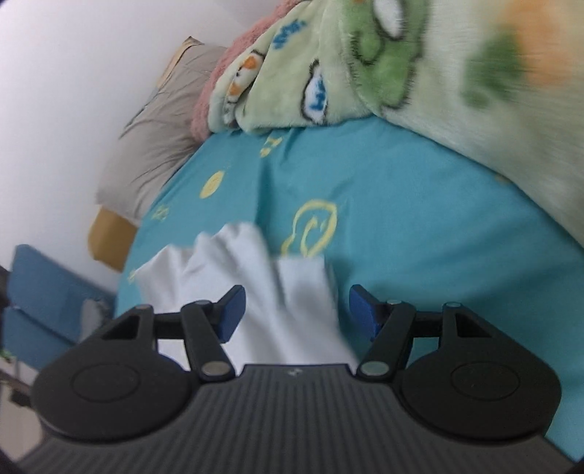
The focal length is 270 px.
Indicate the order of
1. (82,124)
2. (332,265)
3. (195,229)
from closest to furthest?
(332,265), (195,229), (82,124)

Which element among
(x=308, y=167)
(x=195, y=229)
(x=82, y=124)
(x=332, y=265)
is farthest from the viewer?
(x=82, y=124)

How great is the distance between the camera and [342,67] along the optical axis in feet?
0.819

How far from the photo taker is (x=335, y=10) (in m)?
0.228

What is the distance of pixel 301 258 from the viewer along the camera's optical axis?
0.228 m

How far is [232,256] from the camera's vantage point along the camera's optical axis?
27.5 cm

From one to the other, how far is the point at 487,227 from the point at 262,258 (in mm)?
188

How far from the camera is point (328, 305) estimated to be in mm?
182

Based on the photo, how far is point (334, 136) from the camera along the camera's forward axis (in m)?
0.305

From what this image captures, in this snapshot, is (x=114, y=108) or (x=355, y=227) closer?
(x=355, y=227)

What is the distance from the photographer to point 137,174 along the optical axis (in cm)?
74.9

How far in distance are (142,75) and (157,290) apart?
92.2 cm

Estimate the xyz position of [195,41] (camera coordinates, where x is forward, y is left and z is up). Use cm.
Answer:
(82.0, 38.8, 71.6)

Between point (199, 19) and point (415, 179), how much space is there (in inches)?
44.25

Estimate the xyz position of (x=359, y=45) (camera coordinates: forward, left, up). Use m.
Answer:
(0.214, -0.061, 0.175)

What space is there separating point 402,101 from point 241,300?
0.636 ft

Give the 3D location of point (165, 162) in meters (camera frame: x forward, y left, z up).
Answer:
(0.754, 0.404, 0.198)

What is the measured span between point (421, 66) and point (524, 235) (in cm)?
13.9

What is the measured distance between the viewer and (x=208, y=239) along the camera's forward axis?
294mm

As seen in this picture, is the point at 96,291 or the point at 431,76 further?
the point at 96,291

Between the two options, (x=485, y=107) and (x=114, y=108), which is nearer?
(x=485, y=107)

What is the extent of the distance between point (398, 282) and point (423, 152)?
11.0 cm

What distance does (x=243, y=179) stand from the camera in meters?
0.418
